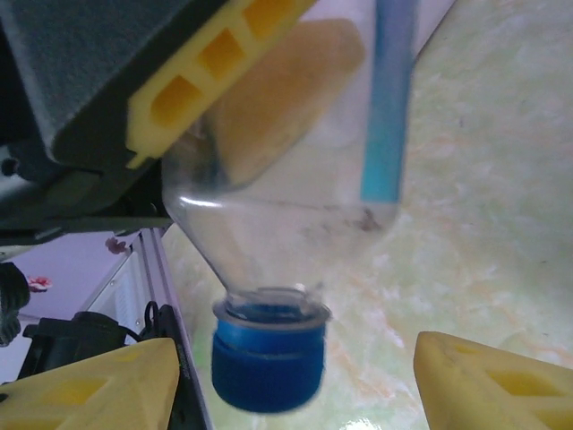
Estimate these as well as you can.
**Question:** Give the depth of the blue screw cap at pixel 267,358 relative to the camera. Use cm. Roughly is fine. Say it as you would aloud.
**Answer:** eight centimetres

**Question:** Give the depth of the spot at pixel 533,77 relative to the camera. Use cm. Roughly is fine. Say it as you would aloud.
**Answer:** twenty-seven centimetres

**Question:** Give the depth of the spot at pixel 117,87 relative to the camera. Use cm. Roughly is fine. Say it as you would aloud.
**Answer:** five centimetres

